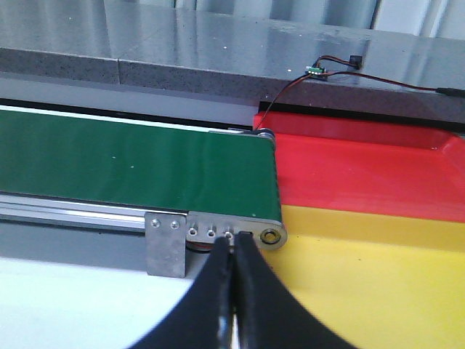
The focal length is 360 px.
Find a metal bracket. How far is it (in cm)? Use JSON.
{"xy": [165, 228], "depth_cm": 29.2}
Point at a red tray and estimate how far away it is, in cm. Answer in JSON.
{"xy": [338, 163], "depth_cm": 51.9}
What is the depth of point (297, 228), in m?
0.38
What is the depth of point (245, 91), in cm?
55.2
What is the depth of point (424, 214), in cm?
37.6
